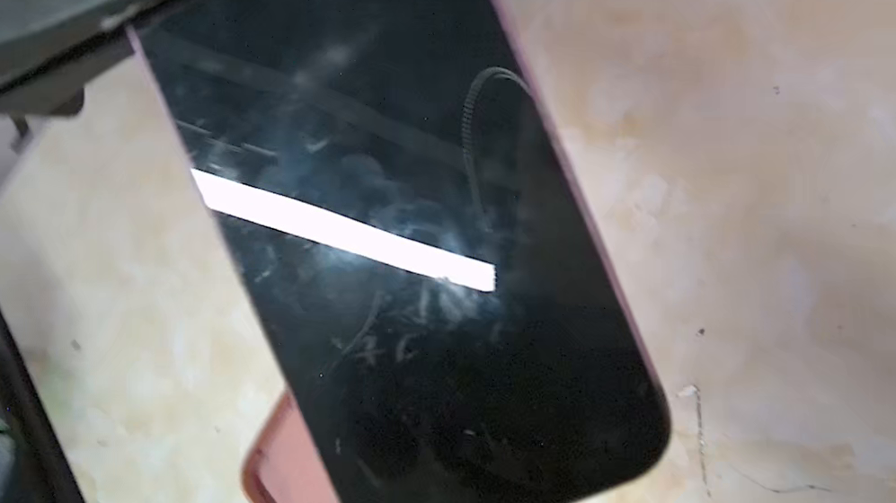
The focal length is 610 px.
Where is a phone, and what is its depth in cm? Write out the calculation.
Pixel: (383, 180)
Edges: (218, 211), (528, 80)
Apparent size = √((528 - 218)² + (211 - 80)²) = 337 px
Real size ≈ 6.7 cm
Depth = focal length · real size / apparent size = 610 · 6.7 / 337 = 12.1 cm
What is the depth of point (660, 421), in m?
0.11
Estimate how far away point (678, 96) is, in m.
0.27
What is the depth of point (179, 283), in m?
0.38
